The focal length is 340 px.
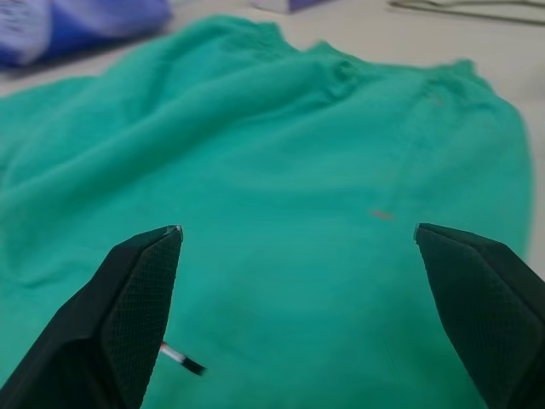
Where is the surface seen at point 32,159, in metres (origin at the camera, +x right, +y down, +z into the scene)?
(-0.169, -0.033, 0.233)

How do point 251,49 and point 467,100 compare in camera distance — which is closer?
point 467,100

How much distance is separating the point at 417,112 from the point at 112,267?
208 mm

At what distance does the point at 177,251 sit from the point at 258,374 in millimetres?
50

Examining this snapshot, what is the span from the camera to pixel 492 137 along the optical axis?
0.196m

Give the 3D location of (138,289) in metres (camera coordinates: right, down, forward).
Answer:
(-0.028, 0.018, 0.071)

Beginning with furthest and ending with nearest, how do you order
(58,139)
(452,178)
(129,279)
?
1. (58,139)
2. (452,178)
3. (129,279)

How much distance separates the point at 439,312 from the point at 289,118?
0.597 feet

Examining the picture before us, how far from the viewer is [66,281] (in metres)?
0.166

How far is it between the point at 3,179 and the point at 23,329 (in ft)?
0.413

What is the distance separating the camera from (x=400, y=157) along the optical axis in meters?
0.192

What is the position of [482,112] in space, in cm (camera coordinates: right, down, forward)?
(13.6, -6.0, 21.4)

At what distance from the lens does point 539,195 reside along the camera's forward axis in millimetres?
172

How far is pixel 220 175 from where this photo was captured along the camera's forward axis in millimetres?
205

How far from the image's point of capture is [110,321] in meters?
0.060

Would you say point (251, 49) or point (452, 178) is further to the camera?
point (251, 49)

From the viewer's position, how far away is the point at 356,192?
0.179m

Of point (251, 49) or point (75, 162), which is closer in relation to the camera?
point (75, 162)

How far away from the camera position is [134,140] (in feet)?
0.712

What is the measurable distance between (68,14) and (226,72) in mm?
279

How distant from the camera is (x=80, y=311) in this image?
61 millimetres

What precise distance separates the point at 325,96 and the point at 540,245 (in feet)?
0.554

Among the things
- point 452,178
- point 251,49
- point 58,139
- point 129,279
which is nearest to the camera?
point 129,279
